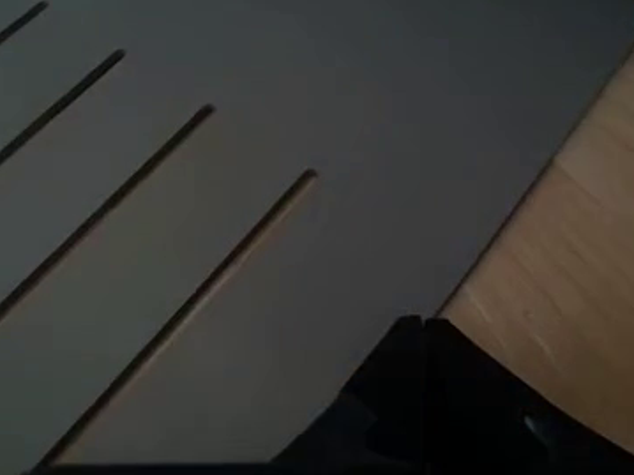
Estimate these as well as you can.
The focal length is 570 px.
The distance from the camera to the point at 567,364 is four inches.
Straight-line distance, the point at 567,364 to the point at 230,62: four inches.
Checking the point at 382,66 against the point at 611,387, the farther from the camera turns out to be the point at 382,66.
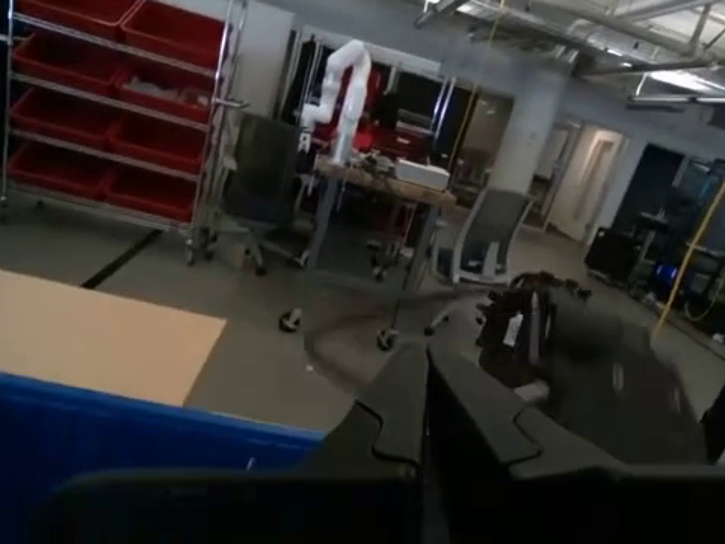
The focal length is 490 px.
The distance from the camera to the point at 349,402 is ninety-one inches.
Straight-line distance, the point at 349,402 to the point at 233,154: eighty inches.
Checking the point at 233,154 against the point at 5,325, the farther from the camera turns out to be the point at 233,154.
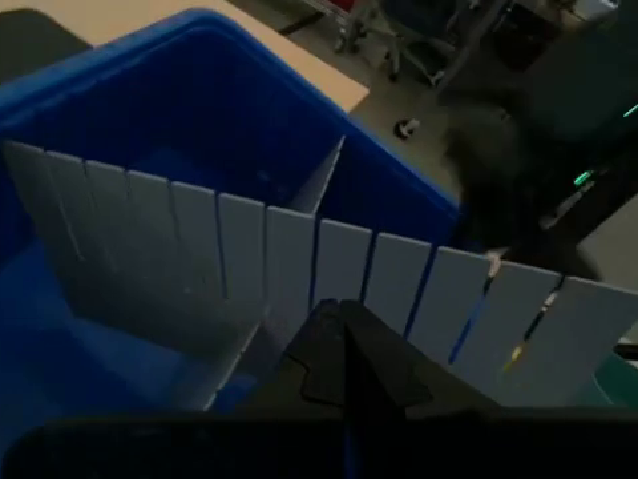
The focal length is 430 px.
The distance from the camera to the point at 427,93 is one hundred thirty inches.
Straight-line distance, the point at 8,347 to the point at 362,347: fifteen inches.
Checking the point at 411,390 against the point at 457,319, the farther from the camera turns out to be the point at 457,319.
